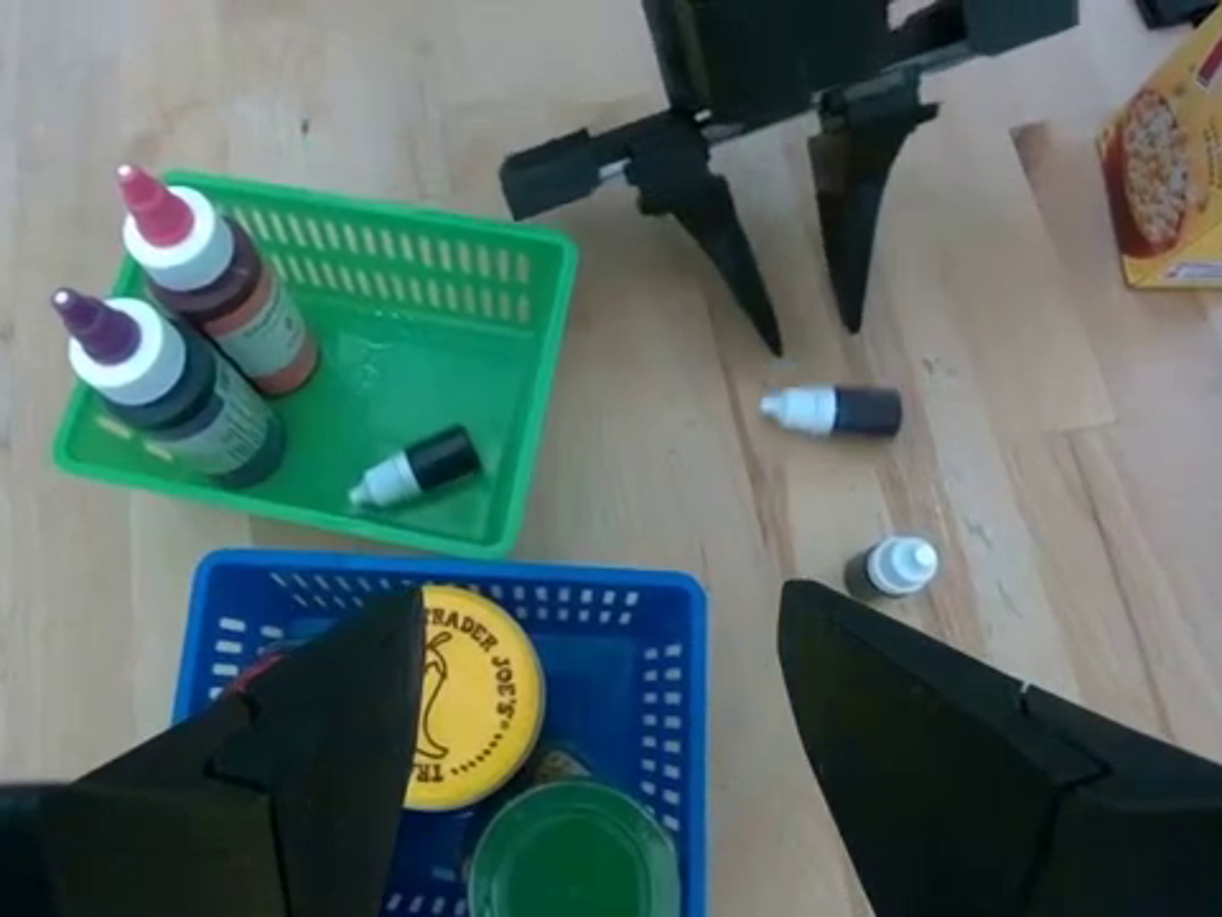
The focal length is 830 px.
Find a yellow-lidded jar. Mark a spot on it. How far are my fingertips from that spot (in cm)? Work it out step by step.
Where the fingertips would meet: pixel (597, 611), depth ≈ 11.0 cm
Yellow-lidded jar: pixel (482, 671), depth ≈ 20.3 cm
Forward = object depth − fingertip depth = 20.3 − 11.0 = 9.3 cm
Right of the fingertips ≈ -2.0 cm
Down from the fingertips ≈ 3.1 cm
Total distance = √(forward² + right² + down²) = √(9.3² + (-2.0)² + 3.1²) = 10.0 cm
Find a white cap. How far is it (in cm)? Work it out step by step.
Position in the image: (902, 564)
Edge pixels: (869, 566), (938, 566)
Apparent span = 938 − 869 = 69 px
Physical span ≈ 2.0 cm
Depth = focal length × physical span / apparent span = 830 × 2.0 / 69 = 24.1 cm
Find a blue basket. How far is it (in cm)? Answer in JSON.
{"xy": [612, 622], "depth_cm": 27.1}
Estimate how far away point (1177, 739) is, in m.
0.273
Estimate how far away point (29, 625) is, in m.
0.302
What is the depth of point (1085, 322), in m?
0.315
